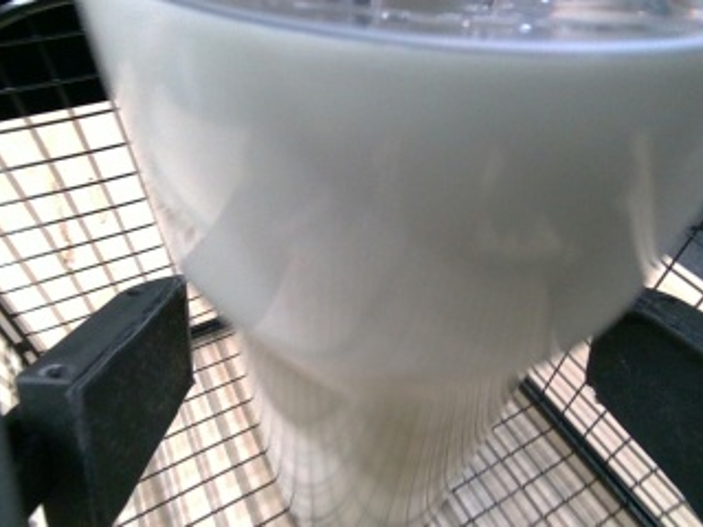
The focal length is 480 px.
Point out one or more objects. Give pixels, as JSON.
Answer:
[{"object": "cup", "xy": [405, 220]}]

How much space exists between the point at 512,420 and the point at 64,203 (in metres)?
0.31

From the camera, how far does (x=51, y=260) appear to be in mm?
284

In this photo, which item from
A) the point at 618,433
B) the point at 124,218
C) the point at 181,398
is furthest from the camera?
the point at 124,218

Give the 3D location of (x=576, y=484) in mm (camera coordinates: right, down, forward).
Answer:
(96, 95, 205)

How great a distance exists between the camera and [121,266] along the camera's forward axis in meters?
0.28

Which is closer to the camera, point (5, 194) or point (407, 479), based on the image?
point (407, 479)

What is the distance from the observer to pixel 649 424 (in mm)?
78

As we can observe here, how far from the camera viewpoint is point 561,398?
0.23m

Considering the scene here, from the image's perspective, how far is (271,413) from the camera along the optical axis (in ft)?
0.38

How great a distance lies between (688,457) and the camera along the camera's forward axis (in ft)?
0.23

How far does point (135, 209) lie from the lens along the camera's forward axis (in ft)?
1.05

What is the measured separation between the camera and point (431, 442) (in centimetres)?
10.2

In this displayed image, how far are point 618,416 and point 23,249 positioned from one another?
1.067ft

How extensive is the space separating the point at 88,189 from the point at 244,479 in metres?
0.24

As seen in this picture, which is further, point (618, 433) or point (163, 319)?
point (618, 433)

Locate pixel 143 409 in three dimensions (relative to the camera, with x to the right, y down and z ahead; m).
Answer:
(-0.033, 0.023, 0.076)

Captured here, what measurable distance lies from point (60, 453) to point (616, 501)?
0.22 meters
